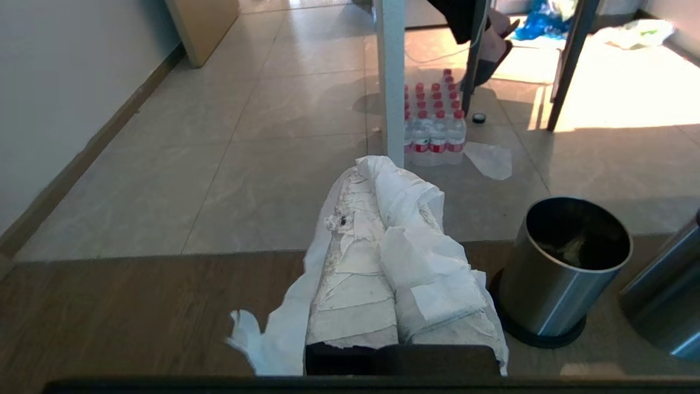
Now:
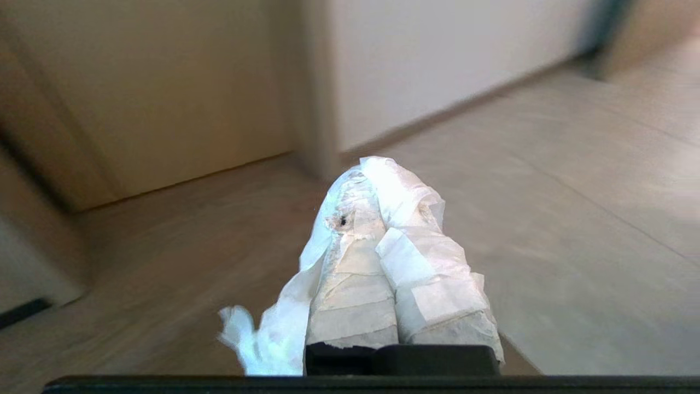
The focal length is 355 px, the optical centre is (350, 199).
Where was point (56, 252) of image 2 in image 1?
out of view
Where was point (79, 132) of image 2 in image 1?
out of view
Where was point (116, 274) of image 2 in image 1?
out of view
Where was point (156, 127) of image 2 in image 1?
out of view
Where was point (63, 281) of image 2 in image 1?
out of view
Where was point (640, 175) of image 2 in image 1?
hidden
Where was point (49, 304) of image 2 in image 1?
out of view
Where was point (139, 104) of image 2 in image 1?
out of view
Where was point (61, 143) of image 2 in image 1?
out of view
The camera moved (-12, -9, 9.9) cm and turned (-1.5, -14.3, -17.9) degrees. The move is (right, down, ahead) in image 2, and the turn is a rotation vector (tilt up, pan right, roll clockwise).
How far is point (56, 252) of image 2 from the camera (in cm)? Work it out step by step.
Same point in image 1: out of view, so can't triangulate
Depth by eye ≈ 94.4 cm
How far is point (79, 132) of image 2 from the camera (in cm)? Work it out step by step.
Same point in image 1: out of view, so can't triangulate
Depth by eye ≈ 106.0 cm
